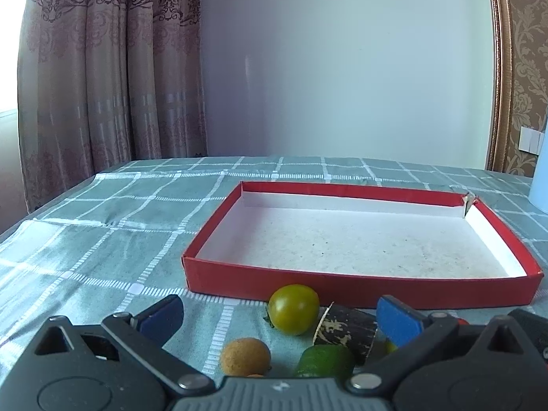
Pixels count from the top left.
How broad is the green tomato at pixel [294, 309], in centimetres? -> 3.5
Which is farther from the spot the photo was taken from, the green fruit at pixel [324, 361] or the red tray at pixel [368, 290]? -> red tray
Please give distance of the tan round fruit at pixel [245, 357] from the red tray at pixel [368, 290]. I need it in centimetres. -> 10.0
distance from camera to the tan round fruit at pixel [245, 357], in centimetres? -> 15.1
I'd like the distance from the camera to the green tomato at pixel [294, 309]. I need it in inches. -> 7.2
